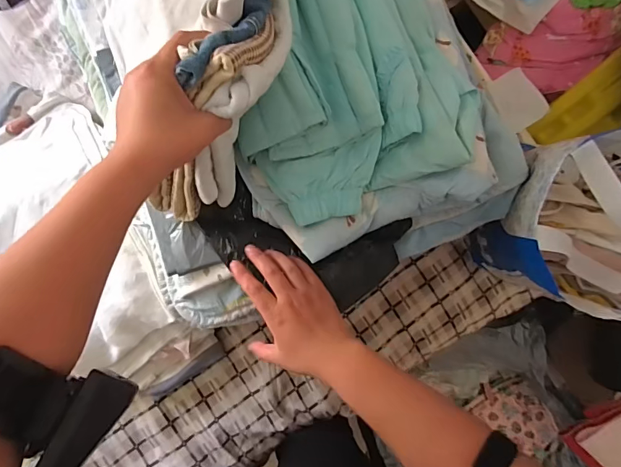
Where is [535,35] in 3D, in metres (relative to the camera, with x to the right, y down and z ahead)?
(0.427, -0.379, 0.751)

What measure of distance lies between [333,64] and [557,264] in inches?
13.91

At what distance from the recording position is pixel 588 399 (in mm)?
927

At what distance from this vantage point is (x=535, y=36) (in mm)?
751

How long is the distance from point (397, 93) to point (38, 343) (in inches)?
14.84

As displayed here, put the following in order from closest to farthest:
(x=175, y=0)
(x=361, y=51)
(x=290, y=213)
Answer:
(x=175, y=0) → (x=361, y=51) → (x=290, y=213)

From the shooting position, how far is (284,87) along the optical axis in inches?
16.71

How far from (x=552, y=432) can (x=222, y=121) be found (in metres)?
1.111

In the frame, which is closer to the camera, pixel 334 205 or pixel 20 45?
pixel 334 205

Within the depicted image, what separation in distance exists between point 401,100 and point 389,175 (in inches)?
3.25

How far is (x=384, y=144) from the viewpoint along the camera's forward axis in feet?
1.450

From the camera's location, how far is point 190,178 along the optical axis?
0.385 metres

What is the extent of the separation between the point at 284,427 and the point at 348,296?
0.328 metres

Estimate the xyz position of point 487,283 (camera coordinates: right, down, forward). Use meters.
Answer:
(0.307, 0.082, 0.730)

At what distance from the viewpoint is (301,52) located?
0.427 m

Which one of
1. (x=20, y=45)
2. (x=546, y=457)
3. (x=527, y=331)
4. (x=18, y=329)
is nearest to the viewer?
(x=18, y=329)

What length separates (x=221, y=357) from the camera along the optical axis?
70.3 cm

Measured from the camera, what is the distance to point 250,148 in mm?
459

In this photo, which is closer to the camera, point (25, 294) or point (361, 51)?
point (25, 294)

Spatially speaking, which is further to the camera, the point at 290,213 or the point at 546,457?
the point at 546,457

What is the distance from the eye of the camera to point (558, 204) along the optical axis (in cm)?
46.8

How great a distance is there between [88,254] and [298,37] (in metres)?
0.311

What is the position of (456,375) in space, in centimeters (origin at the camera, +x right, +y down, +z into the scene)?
(34.4, 32.7, 101.0)
